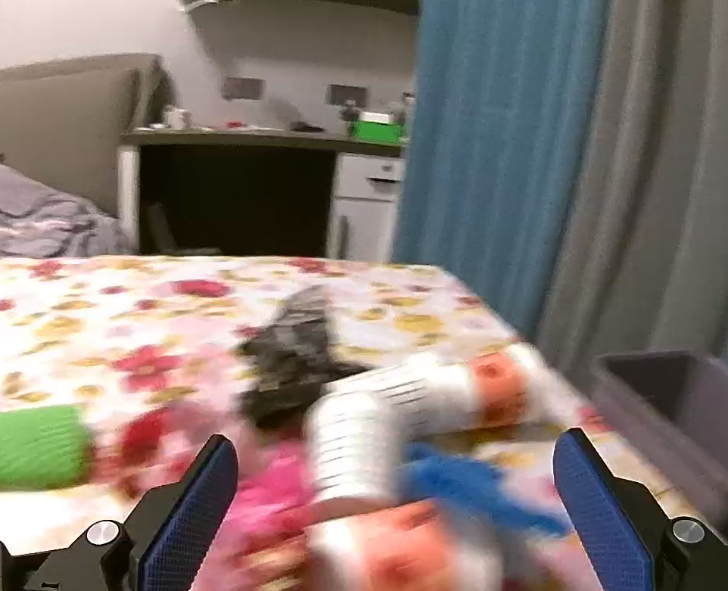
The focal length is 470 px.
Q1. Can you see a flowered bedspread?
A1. yes

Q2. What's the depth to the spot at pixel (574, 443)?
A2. 3.9in

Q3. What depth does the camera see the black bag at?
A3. 14.5in

